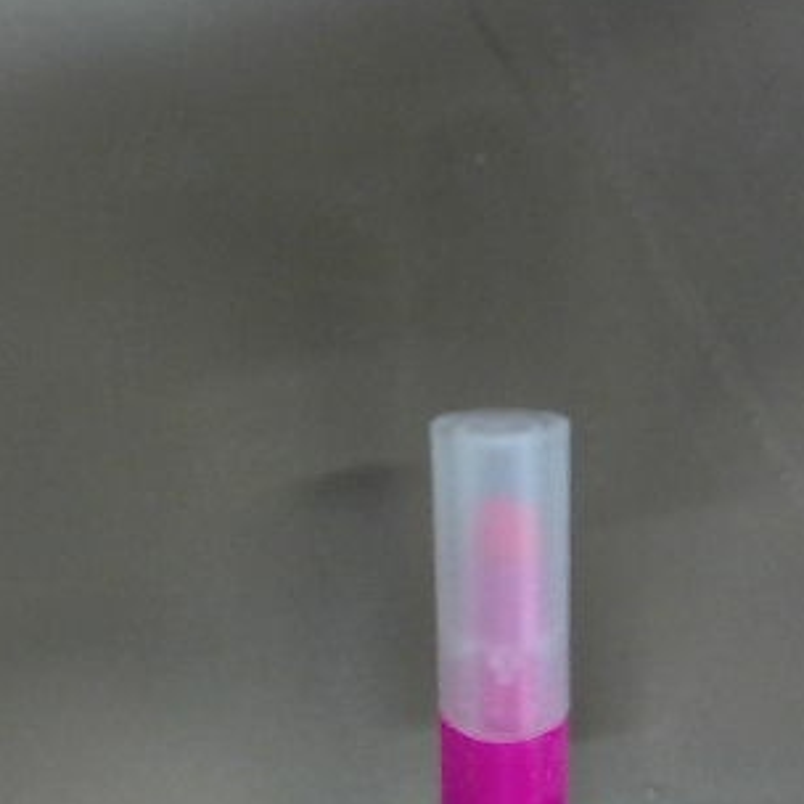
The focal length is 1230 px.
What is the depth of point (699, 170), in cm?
15.7
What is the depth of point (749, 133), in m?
0.156
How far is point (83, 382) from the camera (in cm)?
16.8
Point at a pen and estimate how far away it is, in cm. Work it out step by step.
Position in the image: (501, 461)
Edges: (442, 747), (567, 747)
Span in the image = 567 − 442 = 125 px
Real span ≈ 1.5 cm
Distance from the camera = focal length × real span ÷ span in the image = 1230 × 1.5 ÷ 125 = 14.8 cm
